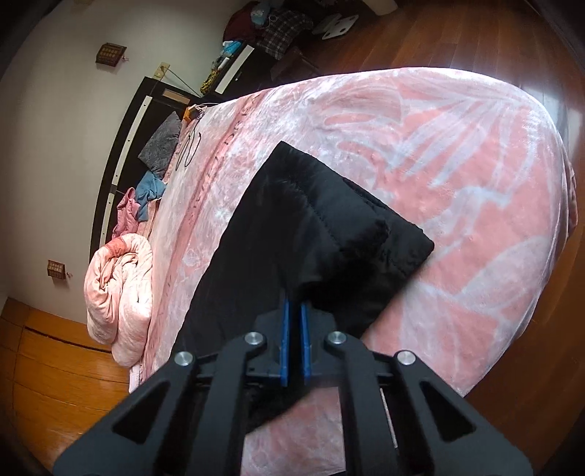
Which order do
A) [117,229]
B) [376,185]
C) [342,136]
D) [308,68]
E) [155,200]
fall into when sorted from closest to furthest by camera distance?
[376,185] → [342,136] → [308,68] → [155,200] → [117,229]

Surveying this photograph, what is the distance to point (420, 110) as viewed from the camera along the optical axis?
0.468ft

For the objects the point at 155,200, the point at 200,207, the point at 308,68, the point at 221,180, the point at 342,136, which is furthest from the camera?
the point at 155,200

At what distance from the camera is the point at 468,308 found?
9.0 cm

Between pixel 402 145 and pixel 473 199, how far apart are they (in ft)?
0.239

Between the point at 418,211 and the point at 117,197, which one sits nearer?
the point at 418,211

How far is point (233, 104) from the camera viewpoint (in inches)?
24.38

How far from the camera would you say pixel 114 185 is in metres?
1.431

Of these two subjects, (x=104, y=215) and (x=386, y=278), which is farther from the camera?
(x=104, y=215)

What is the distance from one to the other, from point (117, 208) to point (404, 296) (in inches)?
81.75

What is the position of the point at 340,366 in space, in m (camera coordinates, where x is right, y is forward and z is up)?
(0.016, 0.067, -0.043)

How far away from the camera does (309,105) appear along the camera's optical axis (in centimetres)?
27.3

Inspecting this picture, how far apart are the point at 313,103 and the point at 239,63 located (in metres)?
1.495

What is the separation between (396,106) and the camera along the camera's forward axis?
163 millimetres

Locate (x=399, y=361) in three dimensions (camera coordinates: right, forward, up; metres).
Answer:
(0.036, 0.063, -0.042)

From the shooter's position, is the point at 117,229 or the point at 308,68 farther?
the point at 117,229

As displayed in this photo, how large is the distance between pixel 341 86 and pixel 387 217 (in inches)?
8.27

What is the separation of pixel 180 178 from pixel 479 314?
1.038m

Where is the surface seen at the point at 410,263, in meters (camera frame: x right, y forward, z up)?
(0.064, 0.112, -0.013)

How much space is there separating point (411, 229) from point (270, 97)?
41.9 centimetres

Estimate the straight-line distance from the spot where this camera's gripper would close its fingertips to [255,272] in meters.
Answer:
0.091

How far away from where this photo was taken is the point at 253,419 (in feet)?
0.537

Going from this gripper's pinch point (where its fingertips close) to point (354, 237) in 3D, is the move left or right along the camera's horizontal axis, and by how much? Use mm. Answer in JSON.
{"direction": "right", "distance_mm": 30}

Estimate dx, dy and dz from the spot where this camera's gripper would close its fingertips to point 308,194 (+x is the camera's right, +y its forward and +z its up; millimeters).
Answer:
(9, 35, 70)

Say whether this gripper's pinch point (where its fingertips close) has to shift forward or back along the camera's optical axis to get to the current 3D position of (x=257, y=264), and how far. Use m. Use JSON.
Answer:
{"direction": "forward", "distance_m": 0.083}

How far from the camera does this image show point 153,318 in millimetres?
754

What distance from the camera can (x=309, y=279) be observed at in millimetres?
118
